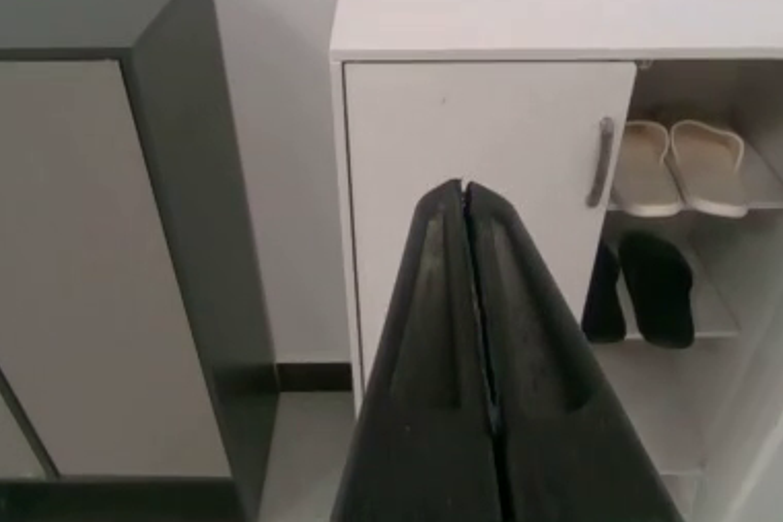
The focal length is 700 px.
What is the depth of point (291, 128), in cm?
92.6
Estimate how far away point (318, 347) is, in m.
1.19
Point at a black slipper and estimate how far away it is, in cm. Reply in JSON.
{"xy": [656, 273], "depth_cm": 93.7}
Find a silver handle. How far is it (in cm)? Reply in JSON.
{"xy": [606, 122], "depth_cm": 60.0}
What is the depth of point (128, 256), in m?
0.70
